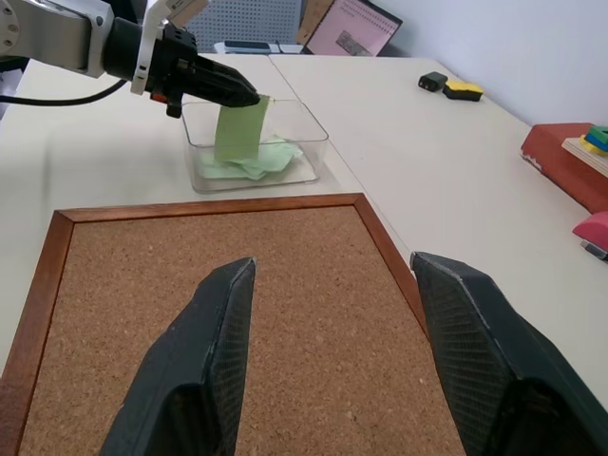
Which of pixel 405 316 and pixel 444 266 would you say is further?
pixel 405 316

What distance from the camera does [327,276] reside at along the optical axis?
0.311 meters

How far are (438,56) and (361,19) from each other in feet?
0.921

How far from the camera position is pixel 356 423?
226 millimetres

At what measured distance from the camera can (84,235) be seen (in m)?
0.304

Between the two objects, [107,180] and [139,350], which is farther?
[107,180]

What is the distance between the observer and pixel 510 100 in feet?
2.251

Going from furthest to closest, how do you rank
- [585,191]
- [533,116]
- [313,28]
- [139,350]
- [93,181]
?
1. [313,28]
2. [533,116]
3. [585,191]
4. [93,181]
5. [139,350]

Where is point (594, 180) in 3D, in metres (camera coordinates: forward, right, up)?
(0.442, 0.359, 0.057)

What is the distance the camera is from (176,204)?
342mm

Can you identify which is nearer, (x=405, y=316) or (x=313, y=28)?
(x=405, y=316)

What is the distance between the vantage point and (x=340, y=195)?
15.45 inches

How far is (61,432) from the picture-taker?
197 mm

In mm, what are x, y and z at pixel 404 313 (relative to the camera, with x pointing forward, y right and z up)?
(295, 85, -68)

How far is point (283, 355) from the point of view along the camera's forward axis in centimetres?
25.2

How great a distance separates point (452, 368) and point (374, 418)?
0.177 m

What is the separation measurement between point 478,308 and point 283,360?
0.201m

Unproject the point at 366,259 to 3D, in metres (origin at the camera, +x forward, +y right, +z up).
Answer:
(0.331, 0.061, -0.029)

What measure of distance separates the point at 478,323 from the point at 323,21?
1.279 meters

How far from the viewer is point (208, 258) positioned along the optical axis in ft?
0.999

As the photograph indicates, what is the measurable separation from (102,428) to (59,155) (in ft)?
0.985

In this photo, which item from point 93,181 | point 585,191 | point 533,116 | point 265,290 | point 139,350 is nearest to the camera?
point 139,350

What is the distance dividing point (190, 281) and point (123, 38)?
0.207m
